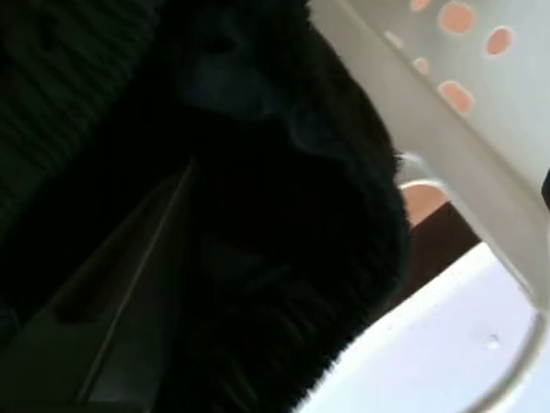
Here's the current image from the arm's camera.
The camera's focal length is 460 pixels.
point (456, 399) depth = 51.9 centimetres
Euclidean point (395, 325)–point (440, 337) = 7.0 centimetres
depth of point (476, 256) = 60.2 centimetres
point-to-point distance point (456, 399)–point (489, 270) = 17.0 centimetres
